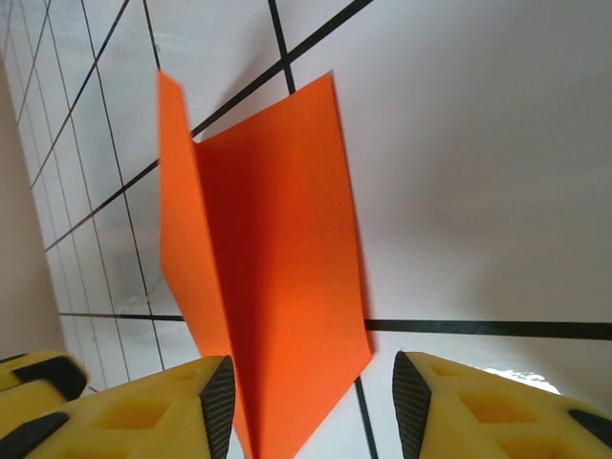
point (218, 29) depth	16.7 cm
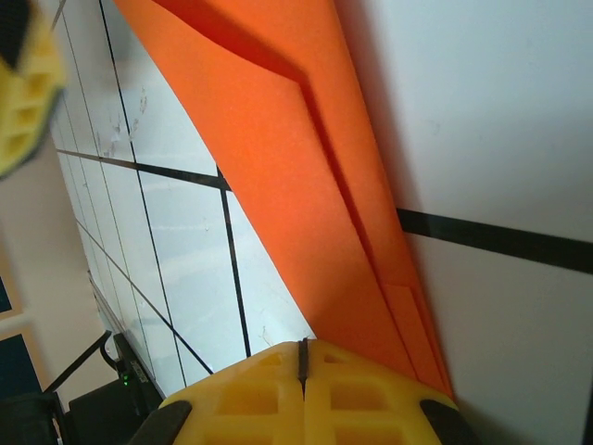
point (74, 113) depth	30.9 cm
